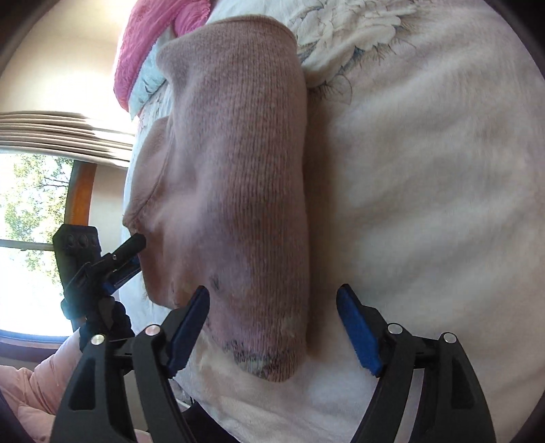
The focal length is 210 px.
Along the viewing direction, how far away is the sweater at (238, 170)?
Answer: ~95mm.
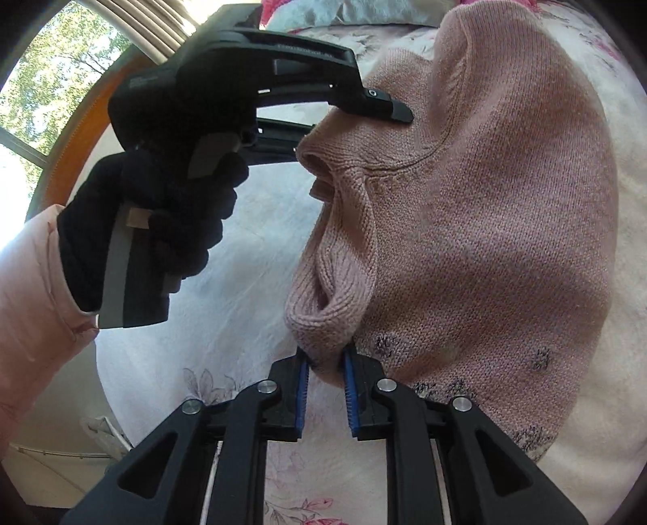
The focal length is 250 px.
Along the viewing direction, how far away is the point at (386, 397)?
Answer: ~70mm.
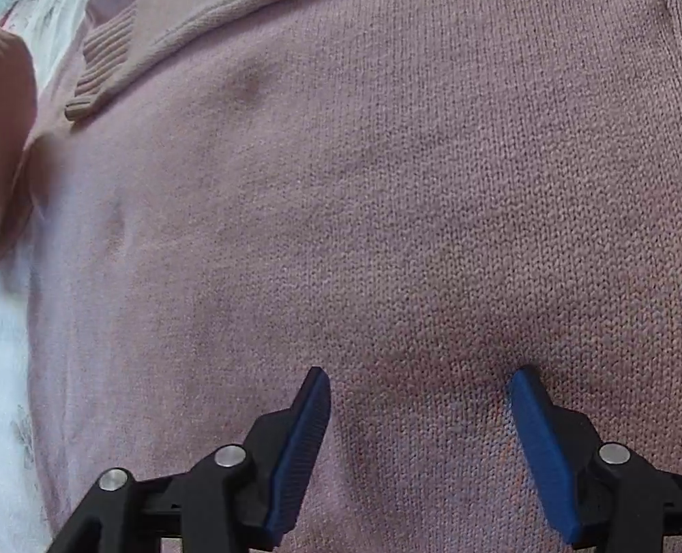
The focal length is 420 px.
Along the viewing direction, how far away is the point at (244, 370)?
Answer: ~158mm.
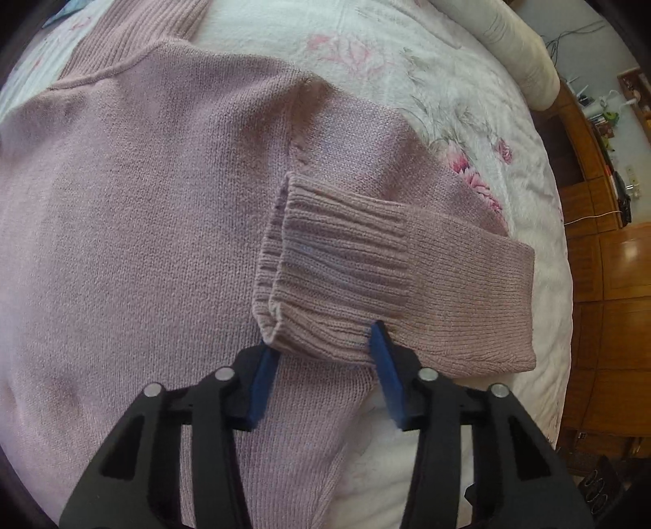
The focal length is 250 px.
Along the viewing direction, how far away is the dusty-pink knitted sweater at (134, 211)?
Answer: ~94mm.
